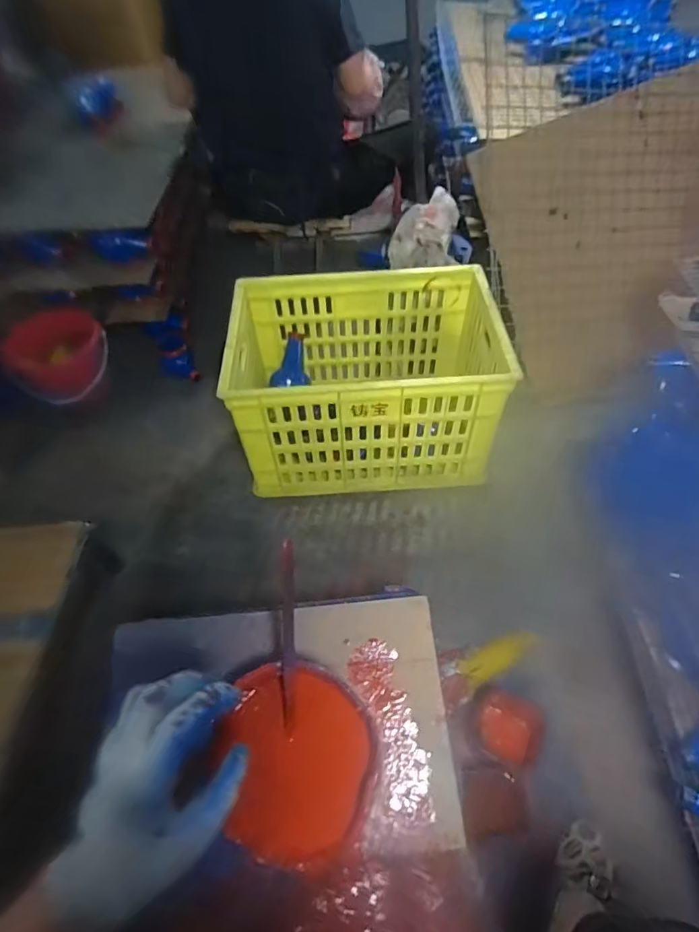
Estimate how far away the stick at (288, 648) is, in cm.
48.6
